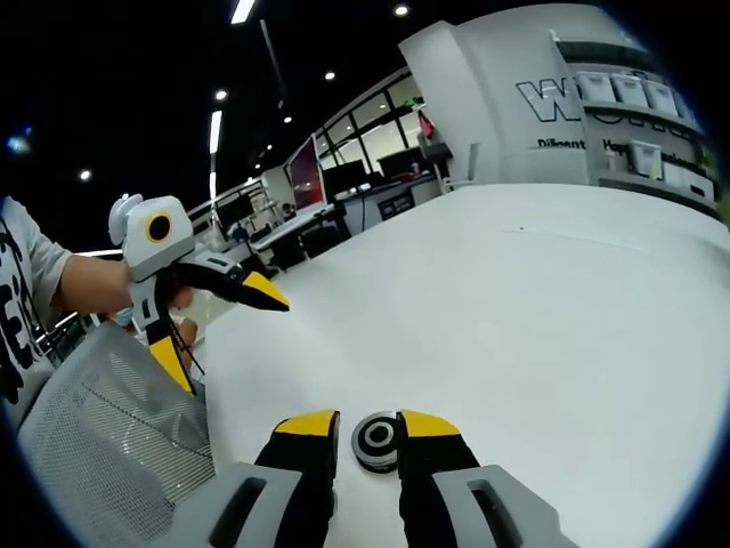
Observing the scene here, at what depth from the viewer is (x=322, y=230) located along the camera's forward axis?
2.165 m

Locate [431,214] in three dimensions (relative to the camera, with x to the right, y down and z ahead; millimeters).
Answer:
(198, -239, 705)

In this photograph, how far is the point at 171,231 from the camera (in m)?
0.161

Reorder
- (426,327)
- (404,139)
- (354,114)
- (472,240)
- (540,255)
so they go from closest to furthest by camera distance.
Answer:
(426,327)
(540,255)
(472,240)
(404,139)
(354,114)

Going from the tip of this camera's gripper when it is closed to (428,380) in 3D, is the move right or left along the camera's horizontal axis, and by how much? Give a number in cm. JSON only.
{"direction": "right", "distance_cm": 4.7}

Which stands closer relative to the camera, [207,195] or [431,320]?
[431,320]

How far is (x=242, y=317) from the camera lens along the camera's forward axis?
45.7 centimetres

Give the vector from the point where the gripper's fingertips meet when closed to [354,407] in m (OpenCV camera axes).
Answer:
(-0.016, 0.038, 0.066)

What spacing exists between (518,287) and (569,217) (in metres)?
0.327

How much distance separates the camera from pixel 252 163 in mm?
3780

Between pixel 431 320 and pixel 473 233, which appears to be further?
pixel 473 233

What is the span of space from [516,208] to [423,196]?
5.737 feet

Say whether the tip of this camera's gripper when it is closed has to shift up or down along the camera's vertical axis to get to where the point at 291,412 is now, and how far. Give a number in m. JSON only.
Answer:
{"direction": "down", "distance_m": 0.055}

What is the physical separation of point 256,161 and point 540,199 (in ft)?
15.513

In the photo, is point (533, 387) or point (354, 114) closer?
point (533, 387)

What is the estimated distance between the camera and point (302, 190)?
2.583ft

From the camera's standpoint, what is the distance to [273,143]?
3.497m

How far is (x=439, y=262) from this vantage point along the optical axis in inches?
15.27

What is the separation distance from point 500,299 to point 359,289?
0.220m

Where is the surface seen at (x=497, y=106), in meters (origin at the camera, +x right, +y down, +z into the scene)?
(1.084, -1.538, 1.352)

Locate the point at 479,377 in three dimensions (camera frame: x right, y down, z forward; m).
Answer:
(0.092, 0.071, 0.174)

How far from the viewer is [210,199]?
3761mm

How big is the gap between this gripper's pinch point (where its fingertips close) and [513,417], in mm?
103

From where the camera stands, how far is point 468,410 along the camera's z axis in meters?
0.152

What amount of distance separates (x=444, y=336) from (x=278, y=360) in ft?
0.669

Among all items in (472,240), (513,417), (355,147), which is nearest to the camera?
(513,417)

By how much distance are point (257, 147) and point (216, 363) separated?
4347 millimetres
